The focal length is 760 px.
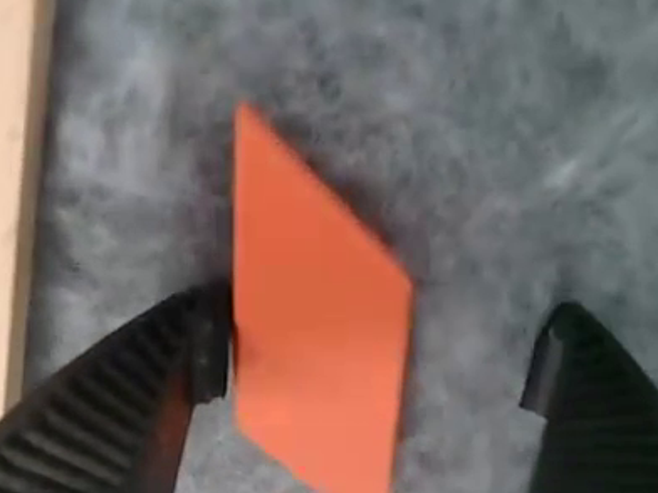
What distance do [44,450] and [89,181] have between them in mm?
39

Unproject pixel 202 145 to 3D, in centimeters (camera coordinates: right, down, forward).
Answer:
(-1.8, -1.4, 10.7)

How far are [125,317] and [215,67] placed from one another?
1.73 inches

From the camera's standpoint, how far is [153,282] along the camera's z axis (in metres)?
0.118

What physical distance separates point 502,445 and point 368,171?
0.055m

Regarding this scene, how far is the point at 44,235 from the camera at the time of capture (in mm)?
113

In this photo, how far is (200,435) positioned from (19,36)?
2.90 inches

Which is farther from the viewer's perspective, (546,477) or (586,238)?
(586,238)

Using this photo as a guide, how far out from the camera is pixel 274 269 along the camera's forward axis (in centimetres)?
11.2

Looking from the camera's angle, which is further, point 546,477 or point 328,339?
point 328,339

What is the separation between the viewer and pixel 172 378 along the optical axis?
0.342 ft

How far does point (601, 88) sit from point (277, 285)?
5.3 cm

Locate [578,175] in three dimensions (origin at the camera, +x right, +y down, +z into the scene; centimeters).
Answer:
(3.5, -1.0, 11.1)

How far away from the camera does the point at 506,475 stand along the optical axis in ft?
0.453

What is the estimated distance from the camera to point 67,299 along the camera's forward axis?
0.119m

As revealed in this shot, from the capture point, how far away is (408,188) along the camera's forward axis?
112 millimetres

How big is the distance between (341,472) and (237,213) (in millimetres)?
49

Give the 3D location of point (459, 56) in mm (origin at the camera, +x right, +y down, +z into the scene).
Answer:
(17, -26, 102)

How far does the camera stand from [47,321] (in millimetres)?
121

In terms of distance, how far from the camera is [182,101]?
0.341 feet
